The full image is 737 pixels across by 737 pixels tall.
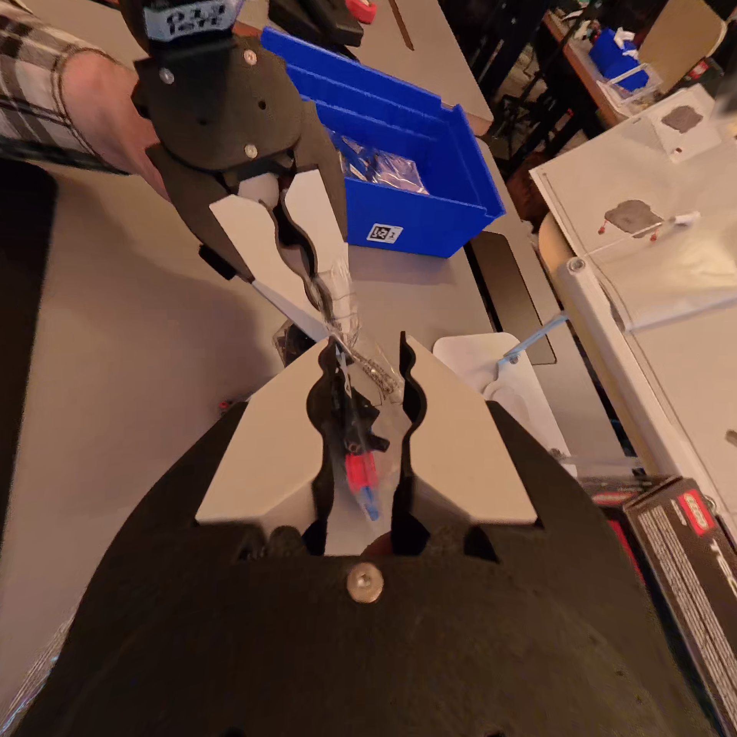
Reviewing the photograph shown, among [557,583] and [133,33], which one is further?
[133,33]

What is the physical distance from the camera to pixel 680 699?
0.137 feet

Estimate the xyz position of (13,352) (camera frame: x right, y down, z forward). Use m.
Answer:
(-0.264, -0.012, 0.230)

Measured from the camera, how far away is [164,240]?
317 millimetres

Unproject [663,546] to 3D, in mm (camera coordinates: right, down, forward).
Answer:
(150, 90, 157)

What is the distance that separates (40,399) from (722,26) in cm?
220.5

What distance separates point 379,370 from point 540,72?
7.593ft

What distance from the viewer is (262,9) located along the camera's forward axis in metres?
0.481

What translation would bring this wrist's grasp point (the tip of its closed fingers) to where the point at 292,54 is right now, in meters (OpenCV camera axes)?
(-0.092, -0.362, 0.219)

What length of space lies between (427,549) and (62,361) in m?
0.321

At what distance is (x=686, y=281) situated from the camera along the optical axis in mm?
233

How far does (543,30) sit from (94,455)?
2725 mm

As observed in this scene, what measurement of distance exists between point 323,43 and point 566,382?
2.118 feet

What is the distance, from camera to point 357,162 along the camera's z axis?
40.6cm

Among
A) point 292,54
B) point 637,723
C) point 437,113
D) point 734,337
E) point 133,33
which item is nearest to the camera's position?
point 637,723

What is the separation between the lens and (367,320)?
1.243 ft

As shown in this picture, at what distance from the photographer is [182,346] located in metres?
0.286

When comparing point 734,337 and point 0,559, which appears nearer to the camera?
point 0,559

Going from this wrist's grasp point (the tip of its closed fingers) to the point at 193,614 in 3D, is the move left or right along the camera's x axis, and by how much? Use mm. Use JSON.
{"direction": "left", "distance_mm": 26}

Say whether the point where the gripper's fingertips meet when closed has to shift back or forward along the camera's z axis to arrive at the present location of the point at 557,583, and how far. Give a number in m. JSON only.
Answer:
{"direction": "back", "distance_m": 0.099}

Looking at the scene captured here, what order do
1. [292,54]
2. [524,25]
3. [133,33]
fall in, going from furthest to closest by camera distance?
[524,25]
[292,54]
[133,33]

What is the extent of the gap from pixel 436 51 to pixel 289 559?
0.982 m

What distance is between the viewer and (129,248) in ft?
0.986

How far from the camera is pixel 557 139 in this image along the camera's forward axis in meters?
1.971

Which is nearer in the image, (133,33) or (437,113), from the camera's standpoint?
(133,33)

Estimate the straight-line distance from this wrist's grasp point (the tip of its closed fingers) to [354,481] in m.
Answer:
0.122

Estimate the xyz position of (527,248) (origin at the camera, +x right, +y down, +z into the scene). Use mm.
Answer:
(298, -225, 581)
